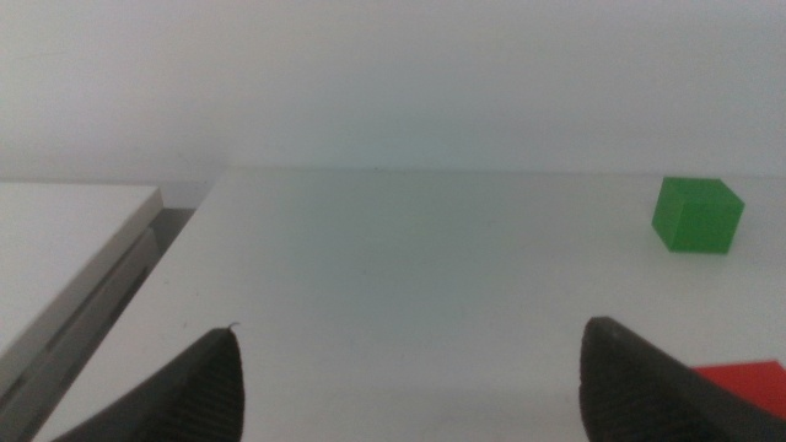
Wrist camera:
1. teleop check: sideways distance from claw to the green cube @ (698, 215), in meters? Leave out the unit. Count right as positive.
0.254
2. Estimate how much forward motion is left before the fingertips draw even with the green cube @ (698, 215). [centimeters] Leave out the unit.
33.6
